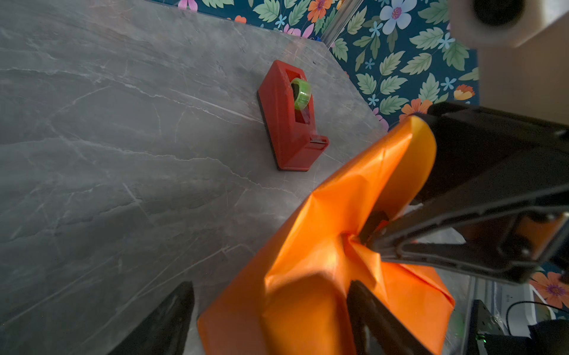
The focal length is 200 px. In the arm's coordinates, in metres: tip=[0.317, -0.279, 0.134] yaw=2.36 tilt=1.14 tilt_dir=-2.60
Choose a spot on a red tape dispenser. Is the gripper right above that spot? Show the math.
Red tape dispenser: pixel (285, 96)
Where the gripper would land: (213, 308)
Error right in the picture ≈ 0.045 m
Error up in the picture ≈ 0.245 m
Picture right, in the arm's axes = (cos(yaw), sin(yaw)) = (cos(2.36), sin(2.36)) = (-0.710, 0.704)
Picture up, in the arm's axes = (-sin(yaw), cos(yaw)) = (-0.704, -0.710)
Move = error right × picture right + error up × picture up = 0.045 × (-0.710, 0.704) + 0.245 × (-0.704, -0.710) = (-0.204, -0.142) m
Goal = tip + move = (0.317, -0.279) + (-0.204, -0.142) = (0.113, -0.421) m
Length of the move = √((-0.204)² + (-0.142)²) = 0.249 m
Lined up (within 0.02 m)? 0.249 ≥ 0.02, so no
